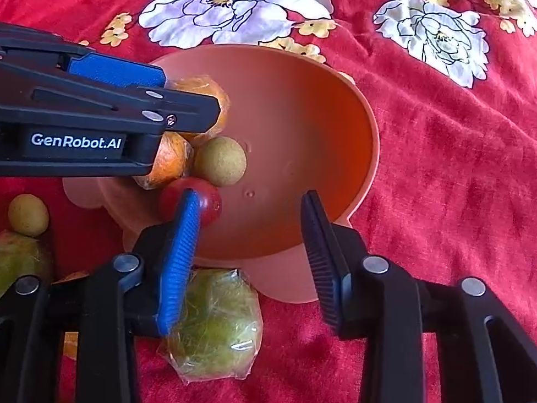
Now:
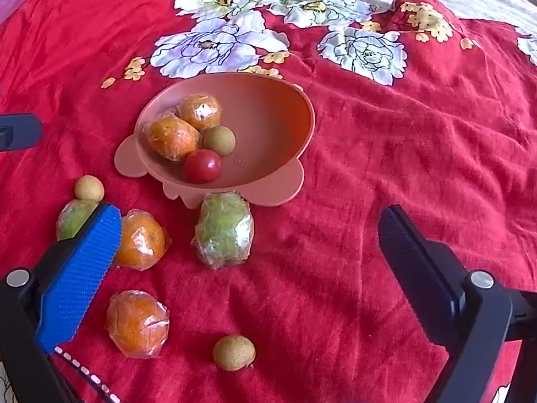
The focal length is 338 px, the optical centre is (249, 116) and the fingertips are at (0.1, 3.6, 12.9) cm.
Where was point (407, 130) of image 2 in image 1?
[499, 169]
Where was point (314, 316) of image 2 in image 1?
out of view
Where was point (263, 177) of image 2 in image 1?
[286, 250]
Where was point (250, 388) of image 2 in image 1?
out of view
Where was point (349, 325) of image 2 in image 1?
out of view
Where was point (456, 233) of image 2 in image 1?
out of view
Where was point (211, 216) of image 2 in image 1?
[192, 320]
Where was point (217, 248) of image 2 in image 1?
[197, 368]
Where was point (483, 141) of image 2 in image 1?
out of view
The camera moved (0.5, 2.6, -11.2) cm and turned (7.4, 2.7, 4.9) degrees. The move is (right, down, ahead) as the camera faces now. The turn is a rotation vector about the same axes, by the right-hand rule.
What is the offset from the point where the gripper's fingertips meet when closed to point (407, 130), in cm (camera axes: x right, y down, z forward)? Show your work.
In image 1: (499, 169)
Lens distortion: too large to triangulate
Estimated depth ≈ 26.9 cm
Right of the camera ≈ 13.7 cm
Down from the camera ≈ 1.2 cm
From the fingertips = (right, down, depth) − fingertips = (13.7, 1.2, 26.9) − (0.1, 3.6, 12.9) = (13.6, -2.4, 14.0) cm
Between the fingers? no
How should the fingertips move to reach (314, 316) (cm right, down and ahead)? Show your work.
In image 1: out of view, so can't triangulate
Estimated depth ≈ 16.9 cm
Right of the camera ≈ 3.8 cm
Down from the camera ≈ 11.6 cm
From the fingertips = (right, down, depth) − fingertips = (3.8, 11.6, 16.9) − (0.1, 3.6, 12.9) = (3.7, 8.0, 4.0) cm
Between the fingers? no
